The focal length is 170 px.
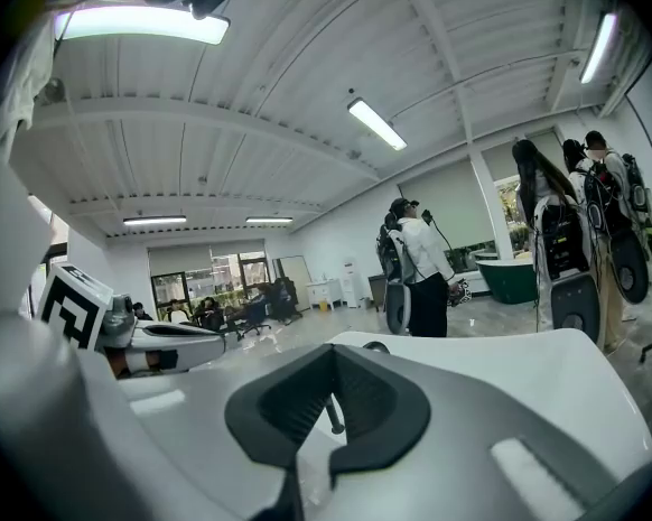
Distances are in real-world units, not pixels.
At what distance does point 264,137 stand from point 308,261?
13.151 ft

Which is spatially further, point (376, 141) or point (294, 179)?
point (294, 179)

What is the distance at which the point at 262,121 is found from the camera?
1.525 meters

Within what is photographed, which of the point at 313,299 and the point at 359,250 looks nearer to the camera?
the point at 359,250

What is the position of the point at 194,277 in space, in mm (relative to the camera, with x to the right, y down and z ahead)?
(-3530, 434, 3941)

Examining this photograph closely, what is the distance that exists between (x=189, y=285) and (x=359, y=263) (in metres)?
4.466

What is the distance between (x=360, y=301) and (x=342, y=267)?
1.042 meters

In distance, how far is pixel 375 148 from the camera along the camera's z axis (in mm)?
2463

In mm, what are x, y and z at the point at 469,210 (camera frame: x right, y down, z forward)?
(2594, -934, 2430)

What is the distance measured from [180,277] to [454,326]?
19.084ft

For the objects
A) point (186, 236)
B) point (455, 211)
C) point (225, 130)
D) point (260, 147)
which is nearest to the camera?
point (225, 130)

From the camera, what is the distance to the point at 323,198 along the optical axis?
163.28 inches

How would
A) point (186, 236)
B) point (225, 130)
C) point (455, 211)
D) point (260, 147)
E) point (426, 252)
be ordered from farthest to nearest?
point (186, 236)
point (455, 211)
point (260, 147)
point (225, 130)
point (426, 252)

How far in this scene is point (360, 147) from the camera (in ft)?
6.489

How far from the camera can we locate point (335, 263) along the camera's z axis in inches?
181.34

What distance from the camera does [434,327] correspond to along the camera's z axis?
1.151 metres

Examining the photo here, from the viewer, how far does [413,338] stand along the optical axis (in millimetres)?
866

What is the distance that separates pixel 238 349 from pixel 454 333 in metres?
3.412

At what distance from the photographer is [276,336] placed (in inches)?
120.99

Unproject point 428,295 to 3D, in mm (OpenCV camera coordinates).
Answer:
(768, 261, 1136)

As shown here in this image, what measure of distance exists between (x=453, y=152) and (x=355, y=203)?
2.351 m

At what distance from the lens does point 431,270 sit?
44.09 inches

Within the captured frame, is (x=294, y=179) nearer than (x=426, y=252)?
No
